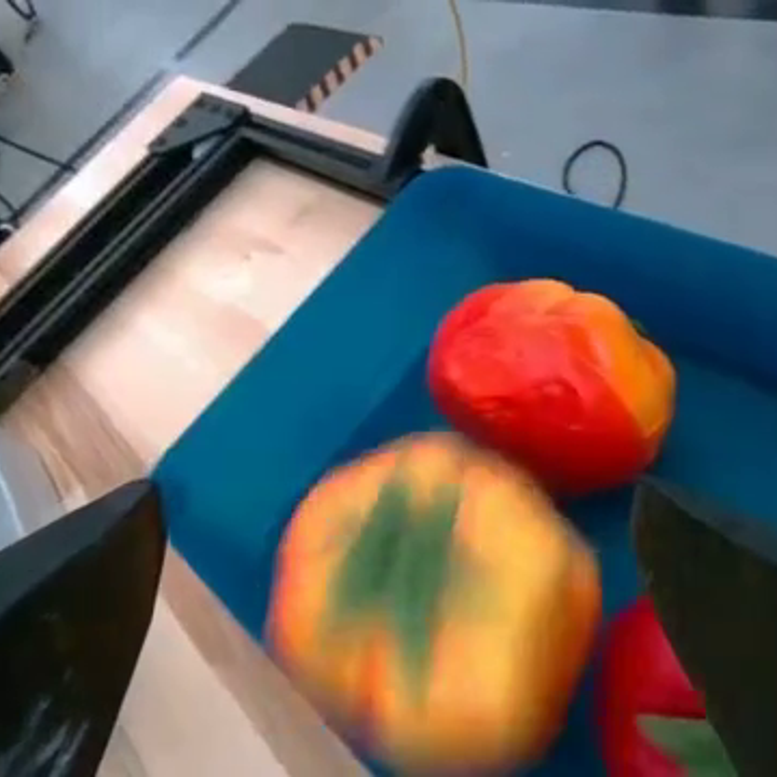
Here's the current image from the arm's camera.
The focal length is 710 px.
For someone standing in front of the camera and facing it, is the orange-red tomato-like fruit at column 549, row 378 to their right or left?
left

Rotating the picture 90 degrees counterclockwise, which would sit farther left, the orange-yellow tomato at column 434, row 607 or the red pepper at column 659, row 743?
the orange-yellow tomato

Nudge the red pepper at column 659, row 743 a little rightward in the picture: are the orange-yellow tomato at column 434, row 607 and the red pepper at column 659, row 743 then closer together or further apart?
further apart

If the orange-yellow tomato at column 434, row 607 and the red pepper at column 659, row 743 exchange spots in this image, where does the red pepper at column 659, row 743 sit relative to the orange-yellow tomato at column 434, row 607, left or right?
left

If you scatter-plot the objects' pixel coordinates on matplotlib's default y-up axes without inverting them, which of the red pepper at column 659, row 743 or the orange-yellow tomato at column 434, row 607 is plotted lower?
the orange-yellow tomato

